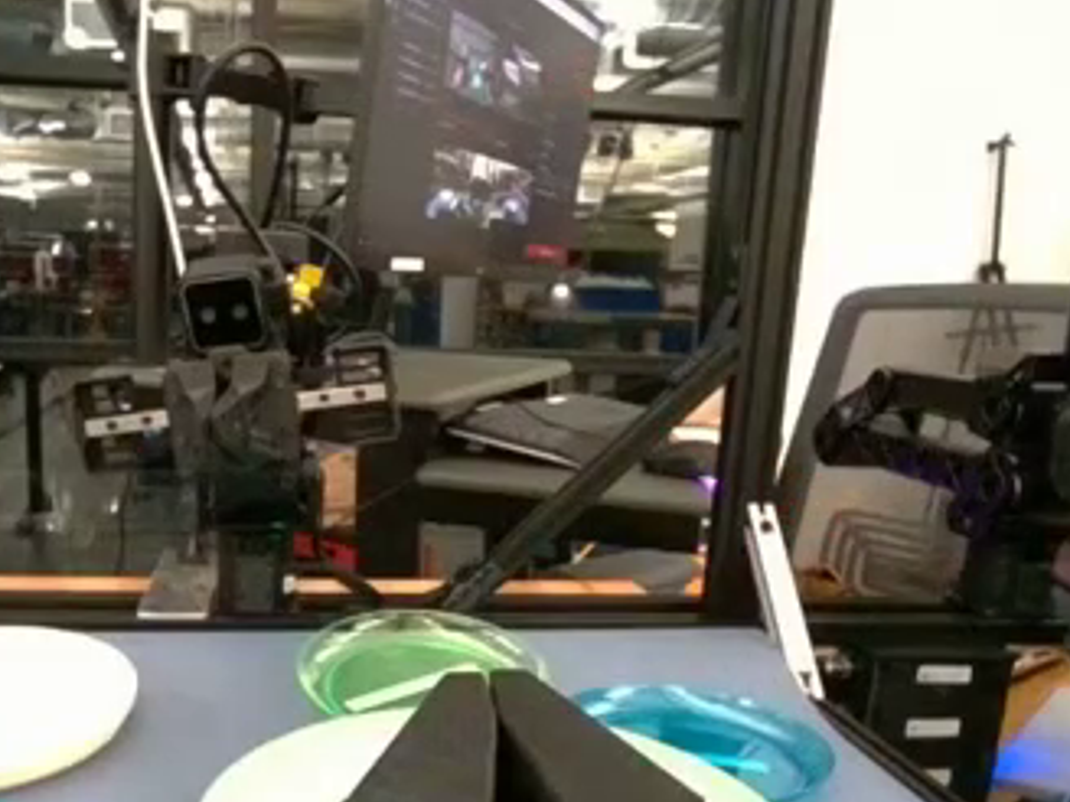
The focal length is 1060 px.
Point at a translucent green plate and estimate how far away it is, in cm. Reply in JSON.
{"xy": [376, 660], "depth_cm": 69.1}
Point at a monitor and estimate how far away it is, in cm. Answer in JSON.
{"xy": [484, 40], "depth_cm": 123.0}
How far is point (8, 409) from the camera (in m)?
3.480
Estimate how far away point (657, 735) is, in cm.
62.2
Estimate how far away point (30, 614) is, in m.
0.787
